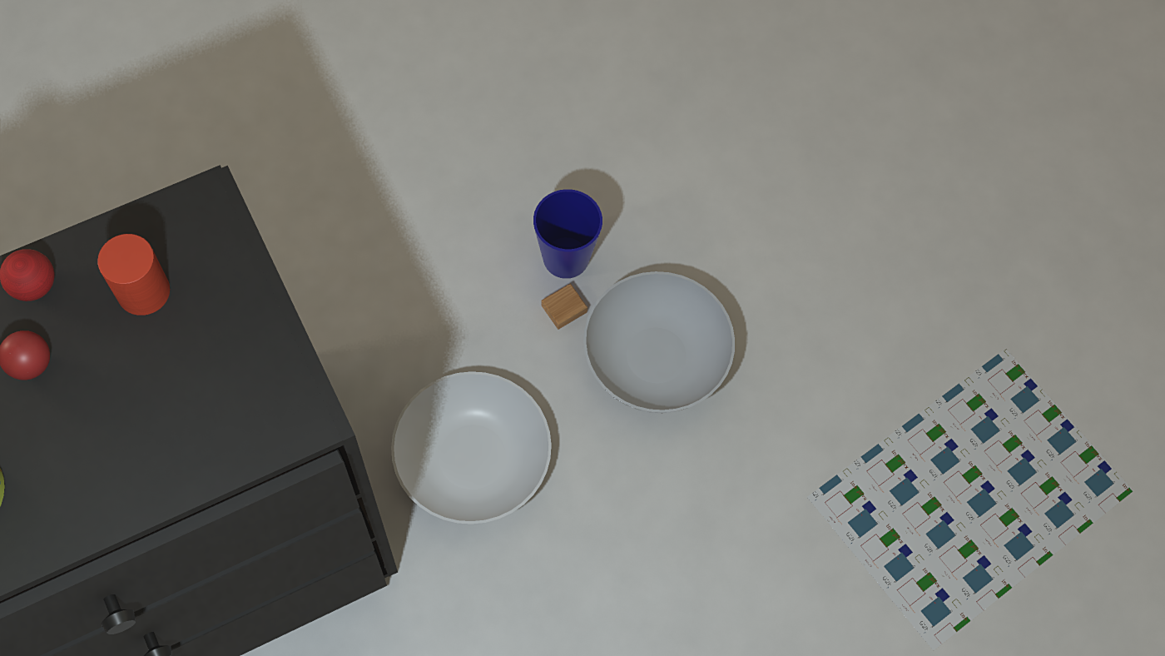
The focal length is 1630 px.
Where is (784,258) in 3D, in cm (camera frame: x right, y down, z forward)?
(23.5, -8.1, 190.0)

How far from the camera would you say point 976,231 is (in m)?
1.921

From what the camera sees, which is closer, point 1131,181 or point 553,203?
point 553,203

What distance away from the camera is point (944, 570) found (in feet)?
5.788

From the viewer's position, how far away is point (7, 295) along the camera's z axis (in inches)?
53.47

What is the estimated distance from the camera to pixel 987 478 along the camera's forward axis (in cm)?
180.5

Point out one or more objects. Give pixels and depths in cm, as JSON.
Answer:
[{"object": "bowl", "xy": [471, 447], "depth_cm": 179.7}, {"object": "ball", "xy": [27, 275], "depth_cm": 132.2}]

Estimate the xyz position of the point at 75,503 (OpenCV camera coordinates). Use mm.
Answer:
(-402, 139, 1292)

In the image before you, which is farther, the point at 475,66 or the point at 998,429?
the point at 475,66

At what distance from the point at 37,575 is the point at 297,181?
0.751 metres

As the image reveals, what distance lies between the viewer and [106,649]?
57.69 inches

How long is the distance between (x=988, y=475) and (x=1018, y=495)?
0.039 meters

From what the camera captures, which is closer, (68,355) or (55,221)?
(68,355)

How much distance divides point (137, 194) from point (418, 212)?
32.9 centimetres

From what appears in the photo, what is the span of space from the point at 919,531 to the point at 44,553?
93.7 cm

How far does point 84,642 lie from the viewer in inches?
55.79

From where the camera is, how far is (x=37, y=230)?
6.188ft

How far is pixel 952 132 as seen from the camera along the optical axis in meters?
1.970
